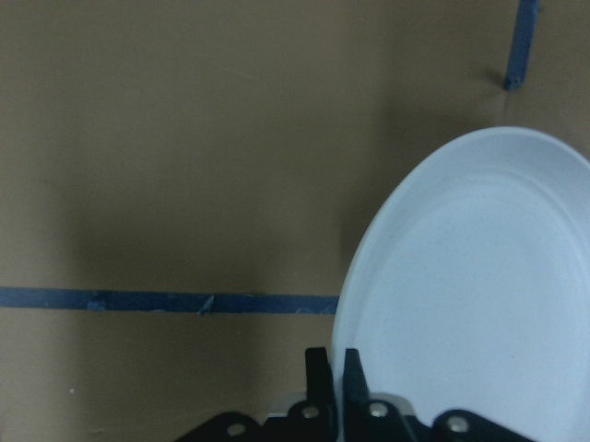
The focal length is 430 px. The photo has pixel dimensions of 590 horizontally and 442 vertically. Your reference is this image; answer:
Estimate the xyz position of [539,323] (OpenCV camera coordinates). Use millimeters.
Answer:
(128, 53, 226)

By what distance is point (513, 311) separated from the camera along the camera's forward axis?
221mm

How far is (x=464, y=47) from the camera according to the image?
0.648 feet

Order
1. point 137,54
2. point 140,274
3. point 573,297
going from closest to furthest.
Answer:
point 137,54, point 140,274, point 573,297

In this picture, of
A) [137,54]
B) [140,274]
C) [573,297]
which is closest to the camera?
[137,54]

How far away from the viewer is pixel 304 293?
21.5cm

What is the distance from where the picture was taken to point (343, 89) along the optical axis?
7.69 inches

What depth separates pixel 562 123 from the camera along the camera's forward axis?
0.211 metres

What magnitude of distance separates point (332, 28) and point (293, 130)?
0.048 meters

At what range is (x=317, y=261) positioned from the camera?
0.694 ft

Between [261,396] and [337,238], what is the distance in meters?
0.093

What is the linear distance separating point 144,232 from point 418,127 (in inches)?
5.44

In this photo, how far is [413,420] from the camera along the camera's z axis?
0.116 metres

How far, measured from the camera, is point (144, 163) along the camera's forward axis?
0.192 m

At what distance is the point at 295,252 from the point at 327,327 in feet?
0.143

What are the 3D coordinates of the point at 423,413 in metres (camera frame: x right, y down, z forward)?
(0.063, 0.096, 0.214)

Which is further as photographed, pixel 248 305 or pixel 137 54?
pixel 248 305

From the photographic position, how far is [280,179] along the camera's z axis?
0.201 m

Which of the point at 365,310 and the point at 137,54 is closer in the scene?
the point at 137,54

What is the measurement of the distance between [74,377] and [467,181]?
21.1cm

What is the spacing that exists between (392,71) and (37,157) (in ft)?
0.534

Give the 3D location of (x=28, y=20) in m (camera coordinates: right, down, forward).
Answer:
(-0.111, -0.083, 0.175)
